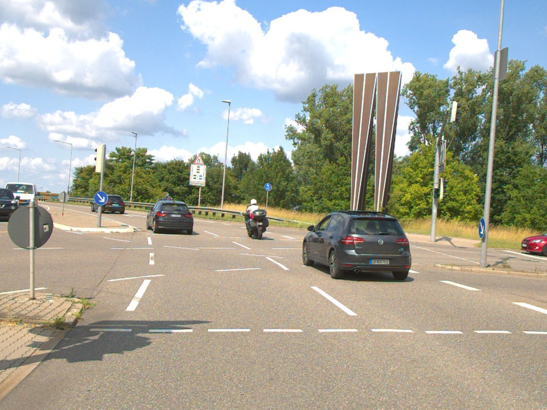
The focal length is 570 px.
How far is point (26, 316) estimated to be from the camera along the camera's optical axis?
7.01m

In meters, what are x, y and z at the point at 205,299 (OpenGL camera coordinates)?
(-1.12, -1.47, -9.34)

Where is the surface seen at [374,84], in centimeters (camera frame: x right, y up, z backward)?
(825, 936, -4652)

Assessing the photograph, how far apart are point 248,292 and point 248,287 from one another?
780mm

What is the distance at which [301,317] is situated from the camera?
810 centimetres

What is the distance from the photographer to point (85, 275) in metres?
11.4

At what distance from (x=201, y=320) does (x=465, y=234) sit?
113 ft

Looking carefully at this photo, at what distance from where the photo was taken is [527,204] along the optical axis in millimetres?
71276

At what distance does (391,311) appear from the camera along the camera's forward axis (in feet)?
28.8

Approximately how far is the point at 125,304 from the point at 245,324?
218 cm

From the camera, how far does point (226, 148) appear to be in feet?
140

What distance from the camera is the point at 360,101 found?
4683 cm

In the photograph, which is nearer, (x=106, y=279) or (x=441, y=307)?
(x=441, y=307)

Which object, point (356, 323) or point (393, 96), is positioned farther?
point (393, 96)

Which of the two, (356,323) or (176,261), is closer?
(356,323)

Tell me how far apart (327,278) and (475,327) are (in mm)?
5334

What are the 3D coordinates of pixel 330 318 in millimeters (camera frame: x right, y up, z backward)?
(817, -1530, -8140)

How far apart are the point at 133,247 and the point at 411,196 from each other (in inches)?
2480

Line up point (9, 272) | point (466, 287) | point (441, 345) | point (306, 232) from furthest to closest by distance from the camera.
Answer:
point (306, 232)
point (466, 287)
point (9, 272)
point (441, 345)

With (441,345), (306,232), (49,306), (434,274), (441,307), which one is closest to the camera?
(441,345)

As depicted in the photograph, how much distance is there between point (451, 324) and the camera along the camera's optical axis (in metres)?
7.91

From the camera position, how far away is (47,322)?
22.3 ft

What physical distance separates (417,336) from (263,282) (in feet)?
16.3
